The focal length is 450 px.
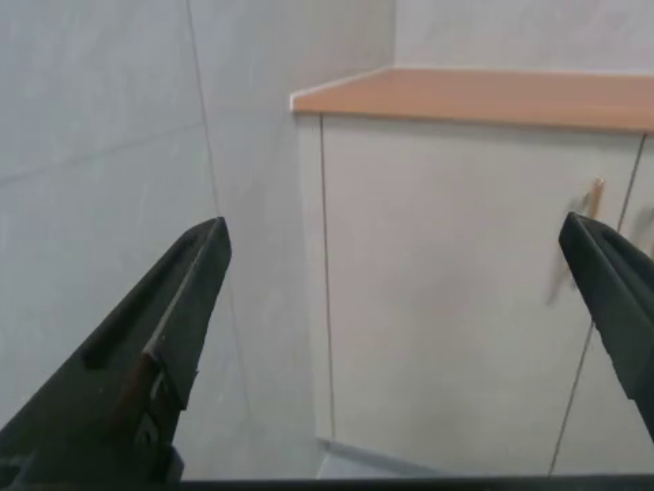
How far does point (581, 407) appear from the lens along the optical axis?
0.635 metres

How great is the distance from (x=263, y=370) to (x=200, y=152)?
314mm

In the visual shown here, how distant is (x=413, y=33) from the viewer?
0.993 m

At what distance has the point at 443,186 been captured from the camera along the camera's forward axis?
1.872 feet

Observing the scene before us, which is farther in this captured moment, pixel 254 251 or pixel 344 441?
pixel 344 441

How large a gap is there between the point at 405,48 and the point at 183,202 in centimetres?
74.0

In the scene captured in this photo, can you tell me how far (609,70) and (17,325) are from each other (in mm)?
1100

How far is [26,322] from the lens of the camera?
31.4cm

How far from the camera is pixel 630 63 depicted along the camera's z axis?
89.3cm

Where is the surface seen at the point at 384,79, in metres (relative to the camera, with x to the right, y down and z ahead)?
(0.098, -0.277, 0.742)

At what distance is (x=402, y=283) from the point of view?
25.73 inches

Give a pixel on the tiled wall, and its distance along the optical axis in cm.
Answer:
[67,164], 32.3 cm

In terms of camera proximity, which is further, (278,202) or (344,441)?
(344,441)

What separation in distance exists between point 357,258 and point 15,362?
43.8 centimetres

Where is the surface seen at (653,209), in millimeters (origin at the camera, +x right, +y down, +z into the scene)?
(385, -43, 491)

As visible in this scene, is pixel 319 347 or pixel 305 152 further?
pixel 319 347

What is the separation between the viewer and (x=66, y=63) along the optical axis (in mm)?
311

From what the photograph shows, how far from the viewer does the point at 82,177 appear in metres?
0.335
